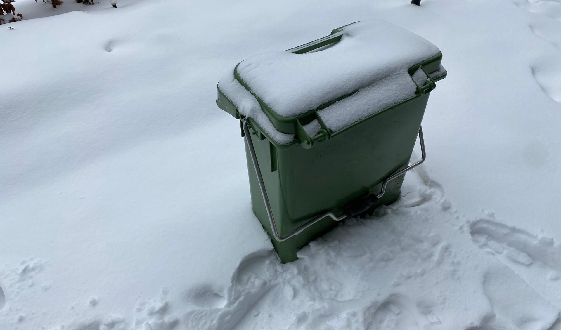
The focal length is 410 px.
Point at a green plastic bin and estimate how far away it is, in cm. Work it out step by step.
Location: (329, 162)
Opposite edges: (253, 209), (445, 74)
Size in pixels = √((445 − 253)² + (209 − 74)²) = 235 px
Real size ≈ 54.5 cm
Distance from the camera = focal length × real size ÷ size in pixels = 410 × 54.5 ÷ 235 = 95.1 cm
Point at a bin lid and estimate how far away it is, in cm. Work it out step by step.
Location: (336, 75)
Opposite edges: (226, 96), (440, 54)
Size in pixels = √((440 − 226)² + (96 − 54)²) = 218 px
Real size ≈ 45.0 cm
Distance from the camera = focal length × real size ÷ size in pixels = 410 × 45.0 ÷ 218 = 84.6 cm
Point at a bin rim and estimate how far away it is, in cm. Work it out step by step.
Location: (312, 114)
Opposite edges: (233, 116), (445, 70)
Size in pixels = √((445 − 233)² + (116 − 70)²) = 217 px
Real size ≈ 44.4 cm
Distance from the camera = focal length × real size ÷ size in pixels = 410 × 44.4 ÷ 217 = 83.9 cm
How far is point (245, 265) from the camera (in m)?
1.100
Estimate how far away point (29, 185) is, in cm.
131.8
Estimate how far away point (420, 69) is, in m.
0.886
